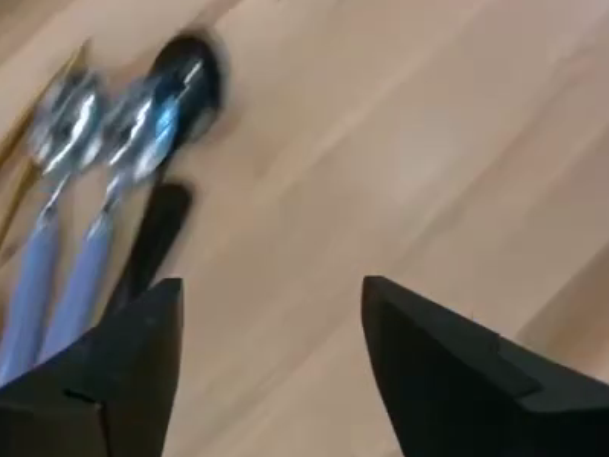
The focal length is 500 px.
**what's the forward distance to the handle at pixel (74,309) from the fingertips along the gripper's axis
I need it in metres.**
0.109 metres or so.

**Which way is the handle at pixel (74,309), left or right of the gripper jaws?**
left

